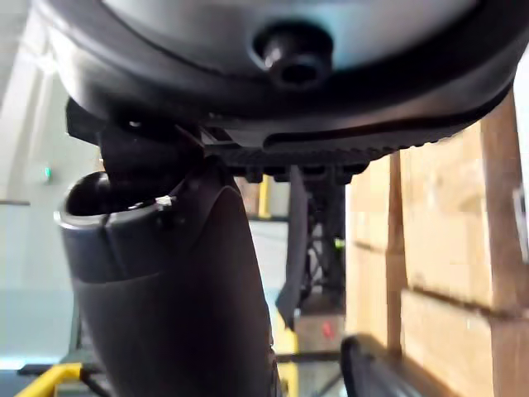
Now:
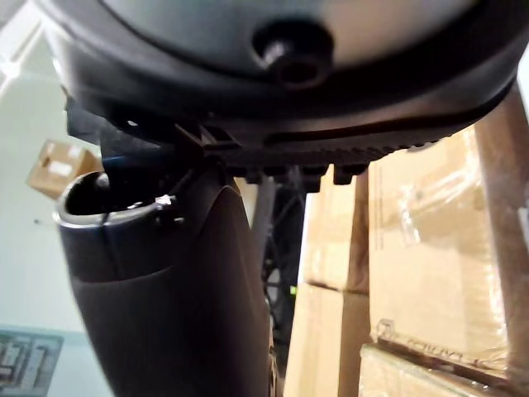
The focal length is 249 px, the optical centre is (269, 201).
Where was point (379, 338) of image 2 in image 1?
[415, 286]
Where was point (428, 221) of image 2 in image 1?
[447, 201]
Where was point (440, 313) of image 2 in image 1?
[454, 266]
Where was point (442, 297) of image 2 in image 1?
[456, 255]
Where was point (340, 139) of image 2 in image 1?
on the gripper
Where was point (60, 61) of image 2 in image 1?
on the gripper
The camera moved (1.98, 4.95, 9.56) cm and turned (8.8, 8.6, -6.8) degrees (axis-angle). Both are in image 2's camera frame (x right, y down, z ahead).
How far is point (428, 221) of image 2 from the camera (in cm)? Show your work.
Same point in image 1: (447, 201)
Lens distortion: small
Without the rotation = (447, 201) rotated by (-8.8, -8.6, 6.8) degrees = (395, 255)
Shift in y = 255 - 221 = 34 px
Pixels from centre = 255 - 201 = 54 px
Depth = (focal length * move down - pixels from centre * move ahead) / shift = (249 * 4.95 - 54 * 9.56) / 34 = (1232.55 - 516.24) / 34 = 716.31 / 34 = 21.1 cm
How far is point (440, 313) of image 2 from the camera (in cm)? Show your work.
Same point in image 1: (454, 266)
Lens distortion: small
Without the rotation = (454, 266) rotated by (-8.8, -8.6, 6.8) degrees = (399, 320)
Shift in x = 399 - 440 = -41 px
Pixels from centre = 399 - 269 = 130 px
Depth = (focal length * move right - pixels from centre * move ahead) / shift = (249 * 1.98 - 130 * 9.56) / (-41) = (493.02 - 1242.8) / (-41) = -749.78 / (-41) = 18.3 cm
